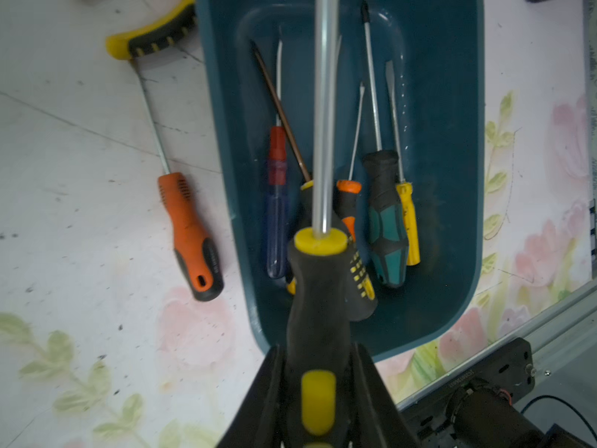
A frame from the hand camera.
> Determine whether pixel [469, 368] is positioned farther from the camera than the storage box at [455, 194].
yes
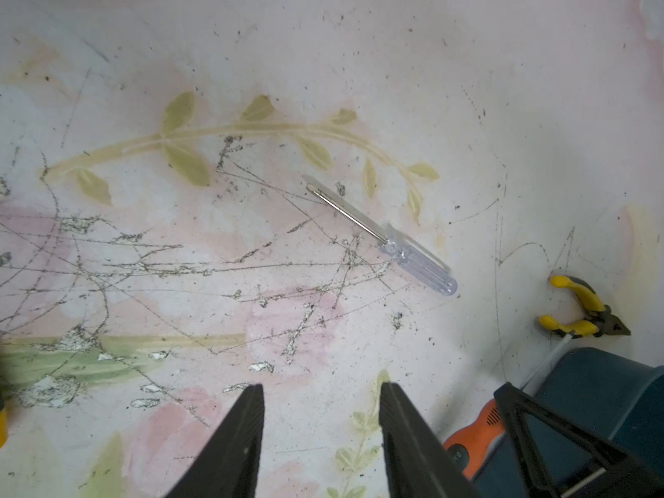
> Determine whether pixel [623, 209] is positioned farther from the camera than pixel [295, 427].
yes
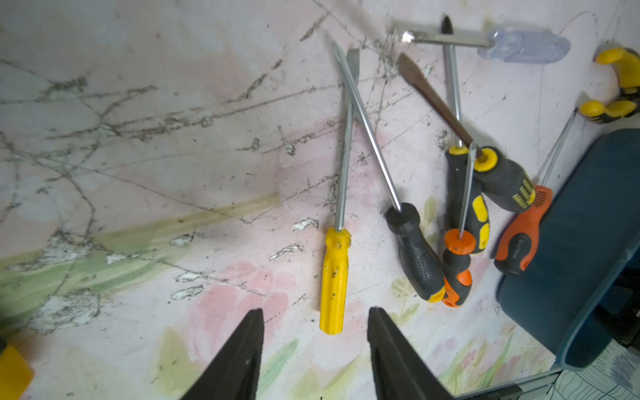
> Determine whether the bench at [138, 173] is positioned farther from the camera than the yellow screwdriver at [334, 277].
no
